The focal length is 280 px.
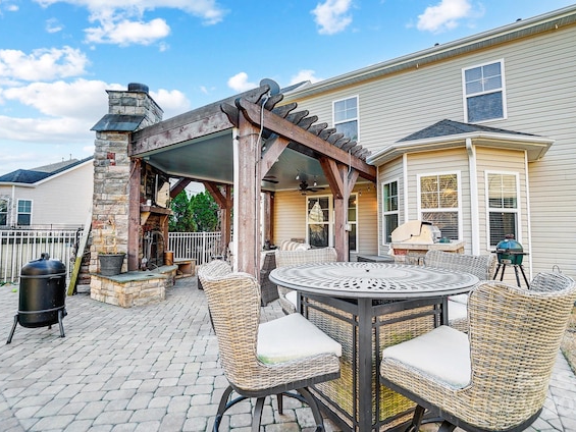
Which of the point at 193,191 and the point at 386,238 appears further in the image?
the point at 193,191

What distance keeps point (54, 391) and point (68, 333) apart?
1.45m

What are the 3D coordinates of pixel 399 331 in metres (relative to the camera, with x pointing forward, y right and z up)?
(1.65, 0.67, -0.70)

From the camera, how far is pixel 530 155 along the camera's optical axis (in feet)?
17.8

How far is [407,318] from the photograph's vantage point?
1.64m

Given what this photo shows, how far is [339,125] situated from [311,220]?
10.4ft

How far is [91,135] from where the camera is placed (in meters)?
5.37

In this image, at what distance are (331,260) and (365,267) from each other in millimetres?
604

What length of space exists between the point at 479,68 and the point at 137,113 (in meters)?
7.53

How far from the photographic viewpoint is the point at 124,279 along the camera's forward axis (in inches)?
179

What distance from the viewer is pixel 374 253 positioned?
7.85m

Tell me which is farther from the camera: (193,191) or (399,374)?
(193,191)

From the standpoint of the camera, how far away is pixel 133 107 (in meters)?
5.40

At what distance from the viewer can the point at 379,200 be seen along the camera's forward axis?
6.82 meters

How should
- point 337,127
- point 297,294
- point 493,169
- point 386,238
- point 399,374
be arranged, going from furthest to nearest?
point 337,127
point 386,238
point 493,169
point 297,294
point 399,374

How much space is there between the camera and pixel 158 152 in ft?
16.3

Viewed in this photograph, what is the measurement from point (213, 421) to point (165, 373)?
2.81ft

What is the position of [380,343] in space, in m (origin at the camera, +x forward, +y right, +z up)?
(1.57, 0.53, -0.73)

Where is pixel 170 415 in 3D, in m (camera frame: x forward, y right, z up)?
(1.88, -0.78, -1.34)

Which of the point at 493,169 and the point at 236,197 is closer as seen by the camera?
the point at 236,197

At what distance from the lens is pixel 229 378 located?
54.5 inches

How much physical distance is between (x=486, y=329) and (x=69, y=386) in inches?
115

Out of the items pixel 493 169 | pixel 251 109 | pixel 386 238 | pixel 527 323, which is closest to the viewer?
pixel 527 323
